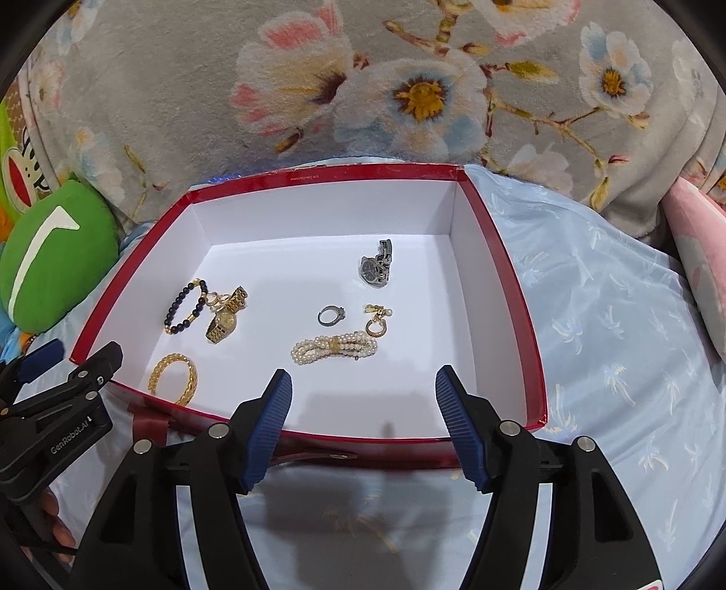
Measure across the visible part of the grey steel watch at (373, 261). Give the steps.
Real size ≈ 3.1 cm
Opposite edges: (360, 259), (390, 264)
Apparent size = sqrt((390 - 360)^2 + (264 - 259)^2) = 30 px
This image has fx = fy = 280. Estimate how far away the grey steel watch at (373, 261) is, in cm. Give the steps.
Distance from the camera = focal length * real size / apparent size = 280 * 3.1 / 30 = 28.9 cm
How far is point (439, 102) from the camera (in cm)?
28.8
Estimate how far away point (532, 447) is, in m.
0.06
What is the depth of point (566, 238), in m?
0.28
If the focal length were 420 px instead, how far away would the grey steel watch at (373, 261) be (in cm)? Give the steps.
Distance from the camera = focal length * real size / apparent size = 420 * 3.1 / 30 = 43.4 cm
